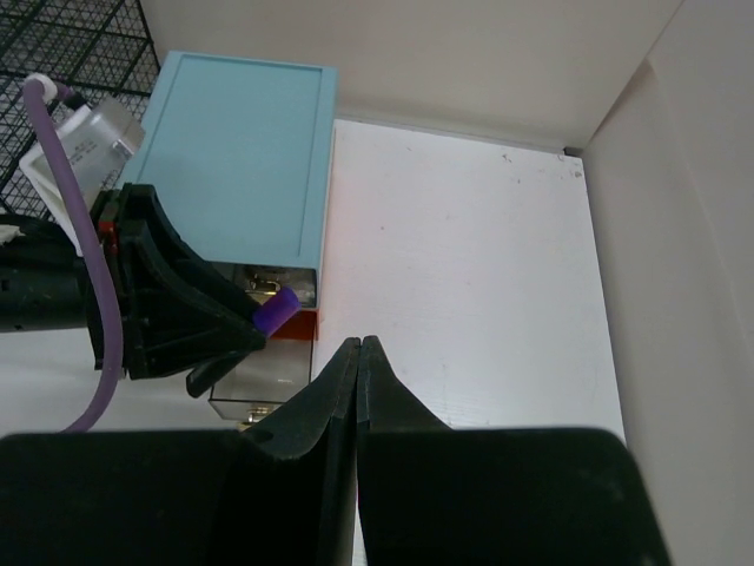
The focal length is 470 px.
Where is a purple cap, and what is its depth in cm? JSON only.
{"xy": [280, 305], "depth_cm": 32.8}
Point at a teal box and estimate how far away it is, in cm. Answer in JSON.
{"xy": [233, 153], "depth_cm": 38.8}
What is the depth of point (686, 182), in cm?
44.5
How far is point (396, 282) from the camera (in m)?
0.51
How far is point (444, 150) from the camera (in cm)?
61.9
